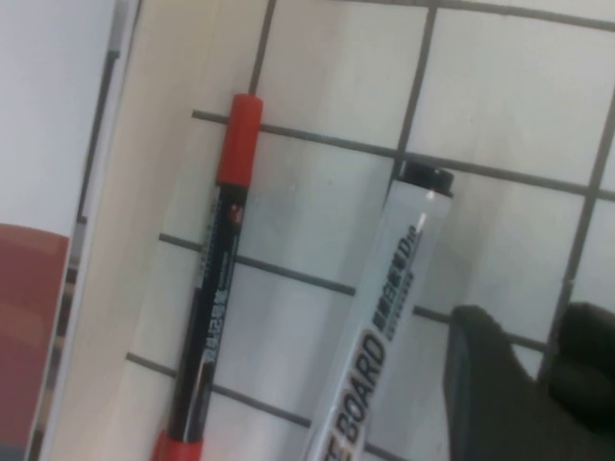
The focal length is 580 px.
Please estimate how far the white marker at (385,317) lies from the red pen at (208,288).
Roughly 5.5cm.
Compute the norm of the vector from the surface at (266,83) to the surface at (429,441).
Roughly 11.1cm.
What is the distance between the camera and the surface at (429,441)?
Roughly 15.5cm.
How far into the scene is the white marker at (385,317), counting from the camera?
Roughly 14.7cm.
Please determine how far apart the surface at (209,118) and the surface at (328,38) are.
Roughly 4.3cm.
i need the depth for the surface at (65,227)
Roughly 15.2cm.
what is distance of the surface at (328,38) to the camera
Roughly 16.7cm.
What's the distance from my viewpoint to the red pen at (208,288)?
Roughly 17.1cm.
